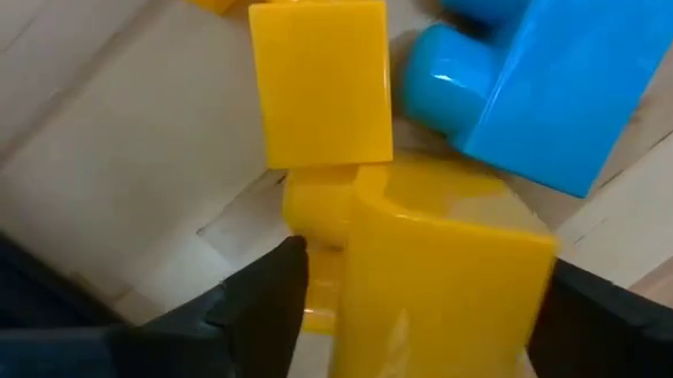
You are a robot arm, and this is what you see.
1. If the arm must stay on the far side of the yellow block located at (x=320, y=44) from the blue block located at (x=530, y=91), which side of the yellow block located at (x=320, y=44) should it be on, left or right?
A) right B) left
B
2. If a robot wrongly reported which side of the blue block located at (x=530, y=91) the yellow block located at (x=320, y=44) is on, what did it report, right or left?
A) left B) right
B
